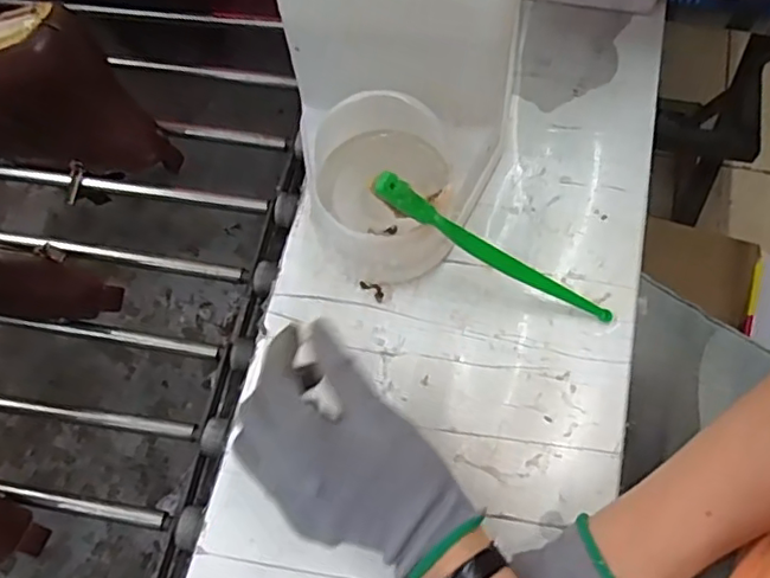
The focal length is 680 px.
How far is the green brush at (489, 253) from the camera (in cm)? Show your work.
Edges: (374, 177), (603, 321)
Actual span across the line of sight ≈ 16.2 cm
Span in pixels = √((603 − 374)² + (321 − 177)²) = 271 px
Depth = focal length × actual span / span in pixels = 680 × 16.2 / 271 = 40.6 cm
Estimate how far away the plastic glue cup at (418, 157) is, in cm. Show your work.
Edges: (386, 90), (386, 283)
Actual span across the line of sight ≈ 12.4 cm
Span in pixels = 283 − 90 = 193 px
Depth = focal length × actual span / span in pixels = 680 × 12.4 / 193 = 43.7 cm
